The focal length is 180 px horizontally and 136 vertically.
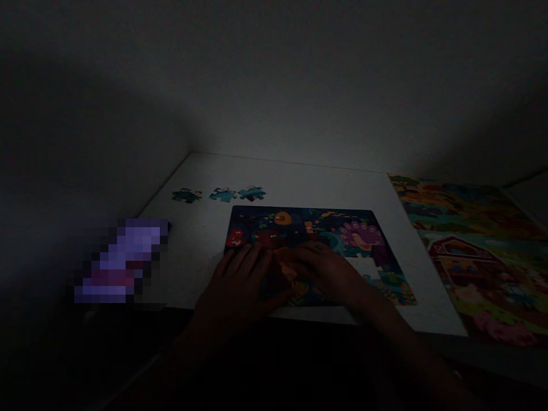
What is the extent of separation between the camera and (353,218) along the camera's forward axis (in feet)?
1.259

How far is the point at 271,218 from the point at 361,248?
0.188m

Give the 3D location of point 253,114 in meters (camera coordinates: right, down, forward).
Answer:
(-0.057, -0.326, 0.482)

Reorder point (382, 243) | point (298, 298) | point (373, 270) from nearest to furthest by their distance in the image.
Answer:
point (298, 298), point (373, 270), point (382, 243)

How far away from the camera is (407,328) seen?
22.8 centimetres

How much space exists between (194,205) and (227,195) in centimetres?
7.4

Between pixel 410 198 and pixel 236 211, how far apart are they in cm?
43.1

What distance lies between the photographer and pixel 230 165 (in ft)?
1.538

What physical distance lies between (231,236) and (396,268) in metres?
0.306

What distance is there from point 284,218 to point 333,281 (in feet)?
0.573

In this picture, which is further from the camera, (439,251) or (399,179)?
(399,179)

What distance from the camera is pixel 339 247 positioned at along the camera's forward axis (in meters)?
0.334

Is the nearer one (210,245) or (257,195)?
(210,245)

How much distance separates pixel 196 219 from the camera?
0.350 m

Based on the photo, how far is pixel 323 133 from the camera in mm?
502

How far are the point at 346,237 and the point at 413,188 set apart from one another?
301 millimetres

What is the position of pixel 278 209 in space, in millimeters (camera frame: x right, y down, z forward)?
(9, 12, 383)

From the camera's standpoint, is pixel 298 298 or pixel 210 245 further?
pixel 210 245

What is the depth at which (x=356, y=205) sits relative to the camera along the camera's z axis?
1.353 feet

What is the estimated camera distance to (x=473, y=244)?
14.59 inches

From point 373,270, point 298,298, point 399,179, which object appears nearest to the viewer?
point 298,298

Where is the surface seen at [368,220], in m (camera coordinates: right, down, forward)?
(0.205, 0.043, 0.386)

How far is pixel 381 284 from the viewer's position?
29.4cm
